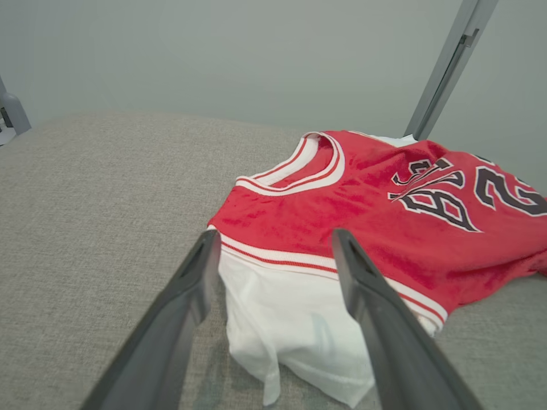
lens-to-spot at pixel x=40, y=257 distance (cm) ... 18.4
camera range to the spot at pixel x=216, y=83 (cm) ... 63.6
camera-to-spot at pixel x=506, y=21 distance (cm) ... 53.1
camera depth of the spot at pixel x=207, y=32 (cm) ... 57.5
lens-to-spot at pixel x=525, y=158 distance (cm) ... 70.3
